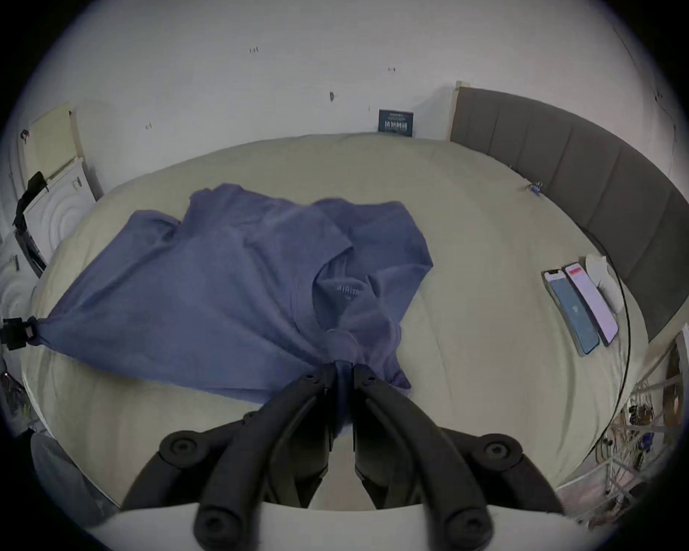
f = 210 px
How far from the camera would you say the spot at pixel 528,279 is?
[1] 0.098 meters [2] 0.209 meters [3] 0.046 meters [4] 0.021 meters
[2] 0.209 meters
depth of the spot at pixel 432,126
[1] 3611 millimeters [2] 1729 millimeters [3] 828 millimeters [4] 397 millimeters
[3] 828 millimeters
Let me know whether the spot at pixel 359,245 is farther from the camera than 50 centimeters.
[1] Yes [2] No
[2] No
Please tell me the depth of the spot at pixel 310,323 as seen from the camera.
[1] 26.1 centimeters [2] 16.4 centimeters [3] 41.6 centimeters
[2] 16.4 centimeters
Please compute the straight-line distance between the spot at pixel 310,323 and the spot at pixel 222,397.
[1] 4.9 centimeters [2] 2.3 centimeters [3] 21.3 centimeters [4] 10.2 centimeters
[4] 10.2 centimeters
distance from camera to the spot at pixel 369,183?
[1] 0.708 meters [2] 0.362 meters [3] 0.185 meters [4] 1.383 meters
[2] 0.362 meters
